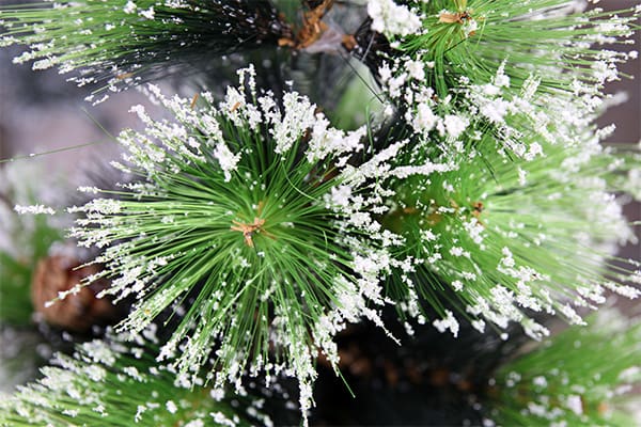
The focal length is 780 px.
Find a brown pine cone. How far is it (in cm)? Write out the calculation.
Location: (73, 303)
Edge pixels: (36, 268), (108, 322)
Size in pixels = √((108 - 36)² + (322 - 268)²) = 90 px
True size ≈ 5.0 cm
Distance from the camera = focal length · true size / size in pixels = 780 · 5.0 / 90 = 43.3 cm
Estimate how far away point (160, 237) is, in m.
0.335
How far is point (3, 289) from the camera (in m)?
0.492
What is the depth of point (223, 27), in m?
0.364
